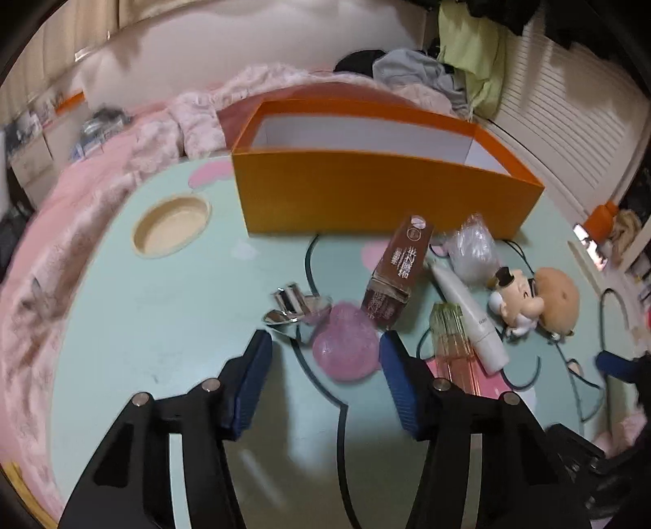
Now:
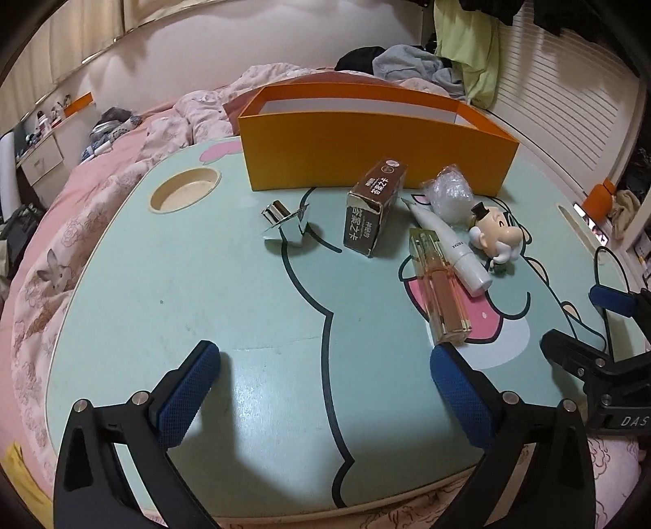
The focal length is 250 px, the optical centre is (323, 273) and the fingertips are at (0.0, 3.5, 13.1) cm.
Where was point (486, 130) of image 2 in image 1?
[515, 174]
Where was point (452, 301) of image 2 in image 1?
[471, 390]
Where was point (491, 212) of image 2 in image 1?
[516, 280]
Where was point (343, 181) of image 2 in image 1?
[353, 229]
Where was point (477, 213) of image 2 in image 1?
[500, 278]
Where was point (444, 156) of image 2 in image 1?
[467, 200]
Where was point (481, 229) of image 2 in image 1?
[503, 298]
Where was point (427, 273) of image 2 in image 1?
[447, 358]
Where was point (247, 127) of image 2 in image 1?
[242, 163]
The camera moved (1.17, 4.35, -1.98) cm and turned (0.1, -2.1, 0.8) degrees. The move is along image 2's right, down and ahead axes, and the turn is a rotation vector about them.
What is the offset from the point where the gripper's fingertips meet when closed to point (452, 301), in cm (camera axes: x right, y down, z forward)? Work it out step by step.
Same point in image 1: (471, 390)
Lens distortion: too large to triangulate
Depth by eye ≈ 11.6 cm
Right of the camera ≈ 6.7 cm
Down from the camera ≈ 1.4 cm
From the fingertips = (right, down, depth) − fingertips = (6.7, 1.4, 11.6) − (0.0, 3.5, 13.1) = (6.7, -2.1, -1.5) cm
Would the fingertips close on that exact spot? no
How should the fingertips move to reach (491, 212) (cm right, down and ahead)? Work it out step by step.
Same point in image 1: (516, 280)
Lens distortion: too large to triangulate
Depth by eye ≈ 13.7 cm
Right of the camera ≈ 11.3 cm
Down from the camera ≈ -4.1 cm
From the fingertips = (right, down, depth) − fingertips = (11.3, -4.1, 13.7) − (0.0, 3.5, 13.1) = (11.3, -7.6, 0.6) cm
Would the fingertips close on that exact spot? no
